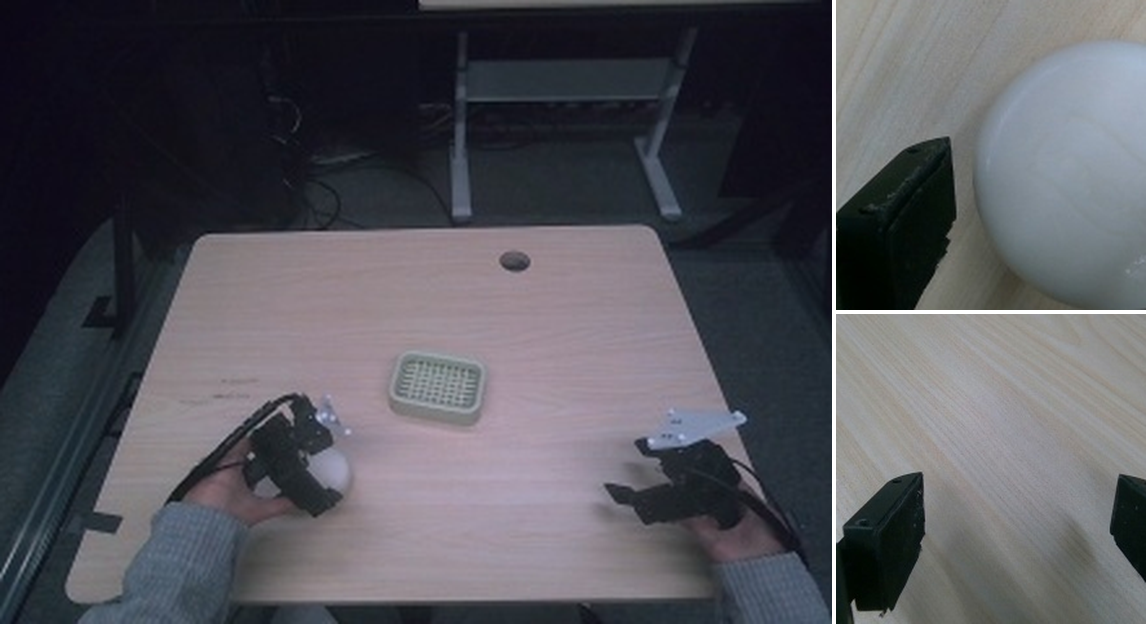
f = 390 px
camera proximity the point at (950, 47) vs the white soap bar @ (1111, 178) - The white soap bar @ (1111, 178)
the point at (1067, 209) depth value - 0.086 meters
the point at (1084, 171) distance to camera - 0.072 meters
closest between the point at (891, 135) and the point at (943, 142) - The point at (943, 142)
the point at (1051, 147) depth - 0.074 meters
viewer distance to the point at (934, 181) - 0.086 meters
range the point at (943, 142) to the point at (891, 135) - 0.043 meters
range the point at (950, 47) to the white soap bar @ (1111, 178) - 0.077 meters
